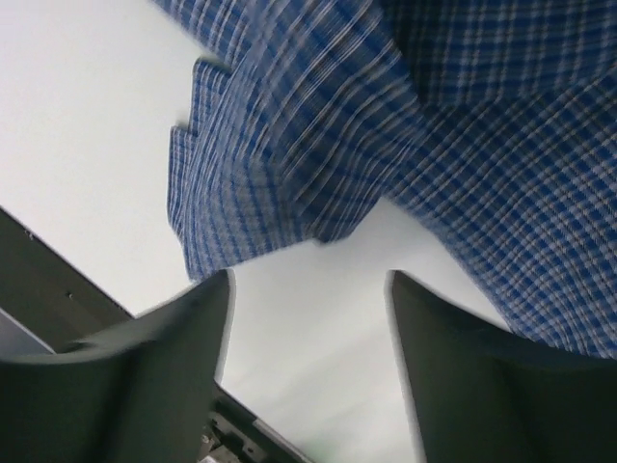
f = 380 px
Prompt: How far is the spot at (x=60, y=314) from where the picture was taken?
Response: Somewhere near 33.0 centimeters.

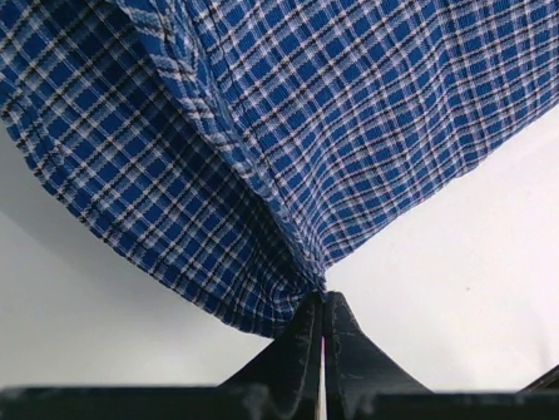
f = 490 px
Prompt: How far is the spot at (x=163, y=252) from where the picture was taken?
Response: Somewhere near 14.0 centimeters.

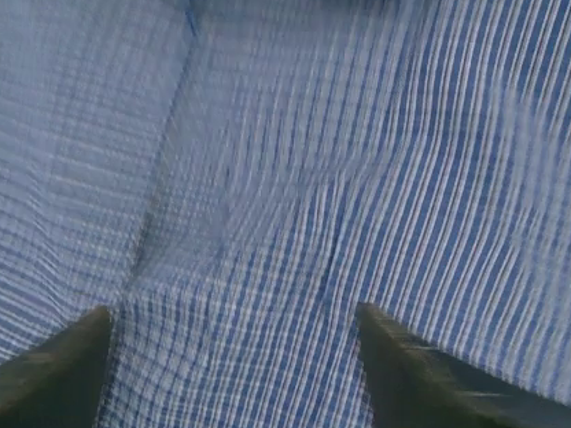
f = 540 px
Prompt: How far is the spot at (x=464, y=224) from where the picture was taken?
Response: Somewhere near 23.4 centimeters.

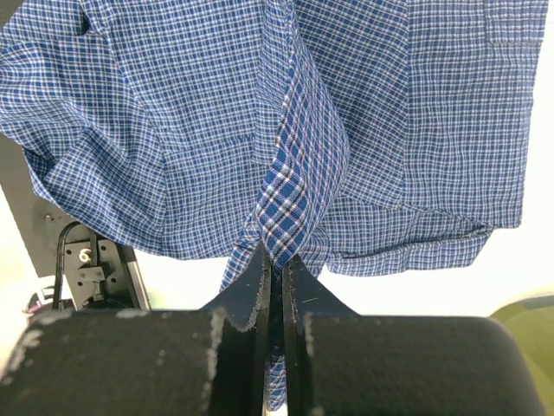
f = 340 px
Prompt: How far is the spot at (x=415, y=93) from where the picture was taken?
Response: Somewhere near 31.0 centimeters.

